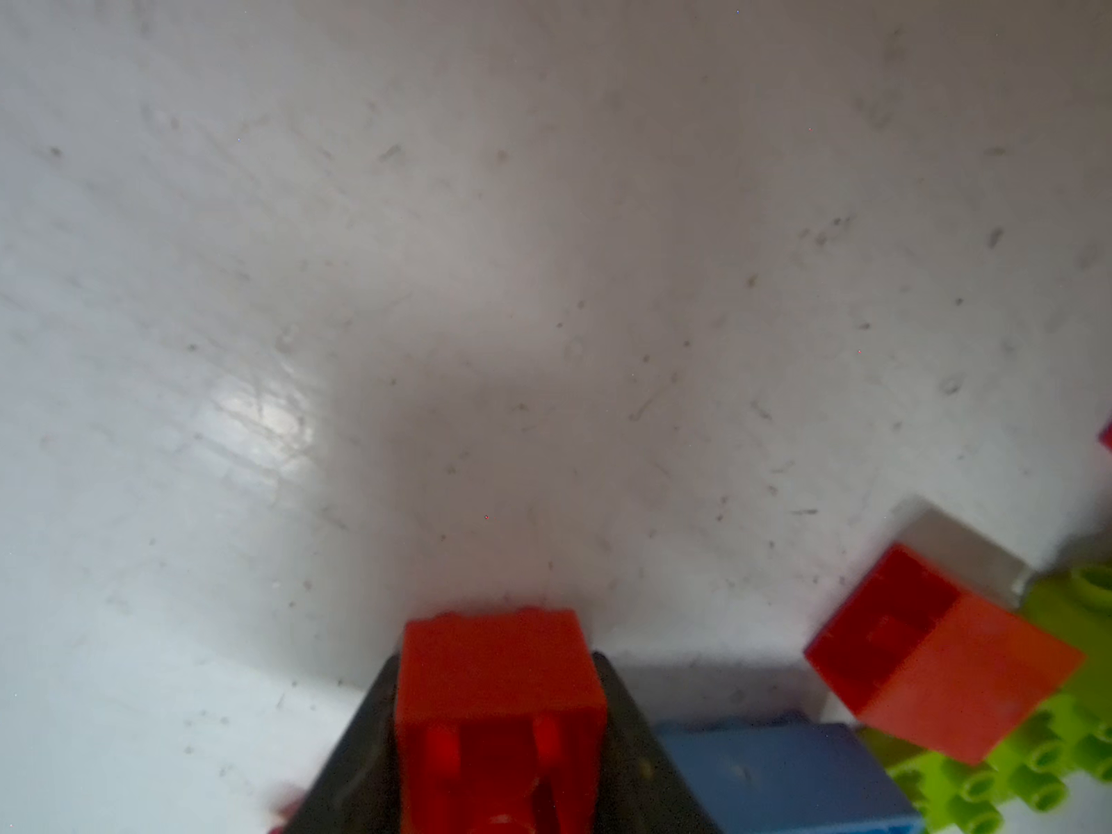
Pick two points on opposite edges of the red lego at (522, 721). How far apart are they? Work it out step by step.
True size: about 3.3 cm
Edges: (395, 721), (605, 721)
Apparent size = 605 - 395 = 210 px
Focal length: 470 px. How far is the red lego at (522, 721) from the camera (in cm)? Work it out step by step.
Distance = focal length * true size / apparent size = 470 * 3.3 / 210 = 7.4 cm
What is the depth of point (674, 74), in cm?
6.6
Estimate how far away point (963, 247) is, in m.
0.079
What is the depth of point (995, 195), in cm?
7.7
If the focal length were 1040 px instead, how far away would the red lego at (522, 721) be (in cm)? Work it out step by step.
Distance = focal length * true size / apparent size = 1040 * 3.3 / 210 = 16.3 cm
